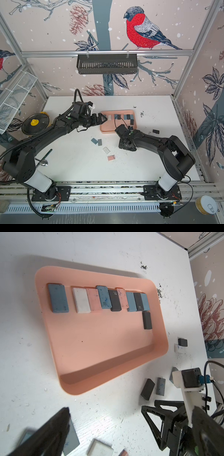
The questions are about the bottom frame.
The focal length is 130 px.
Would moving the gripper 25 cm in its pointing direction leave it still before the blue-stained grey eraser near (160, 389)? no
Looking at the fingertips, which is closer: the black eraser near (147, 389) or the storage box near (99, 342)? the storage box
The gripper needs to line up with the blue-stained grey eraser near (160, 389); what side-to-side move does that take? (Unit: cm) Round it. 9 cm right
